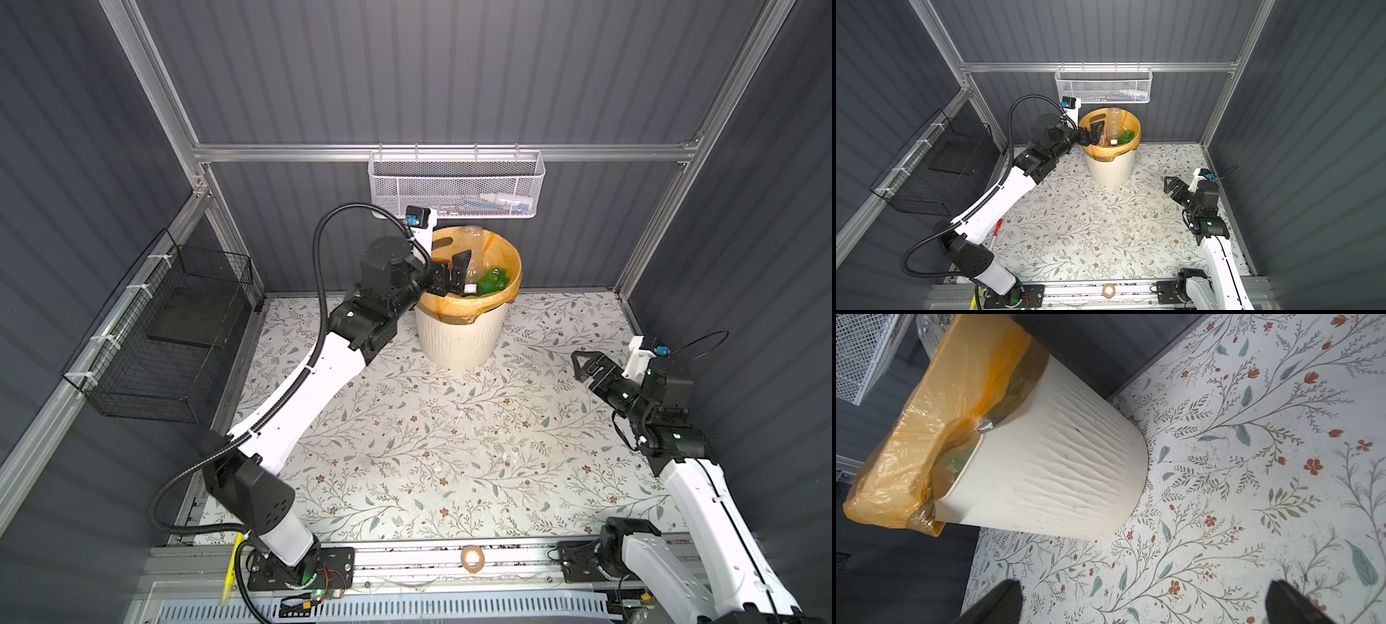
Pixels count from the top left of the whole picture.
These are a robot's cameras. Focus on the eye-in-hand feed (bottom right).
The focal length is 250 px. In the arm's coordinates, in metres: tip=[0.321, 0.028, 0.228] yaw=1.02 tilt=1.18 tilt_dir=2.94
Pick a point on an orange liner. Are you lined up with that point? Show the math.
Orange liner: pixel (952, 384)
Spot straight below the gripper: (1290, 612)
Gap right in the image ≈ -0.149 m
Gap up in the image ≈ 0.151 m
Image right, in the arm's axes = (cos(yaw), sin(yaw)) = (cos(1.02), sin(1.02)) = (0.523, 0.852)
Image up, in the arm's axes = (-sin(yaw), cos(yaw)) = (-0.852, 0.523)
Move = gap right × image right + gap up × image up = -0.149 × (0.523, 0.852) + 0.151 × (-0.852, 0.523) = (-0.207, -0.048) m
New position = tip + move = (0.321, 0.028) + (-0.207, -0.048) = (0.114, -0.020) m
Length of the move = √((-0.207)² + (-0.048)²) = 0.212 m
Lined up (within 0.02 m)? 0.212 ≥ 0.02, so no
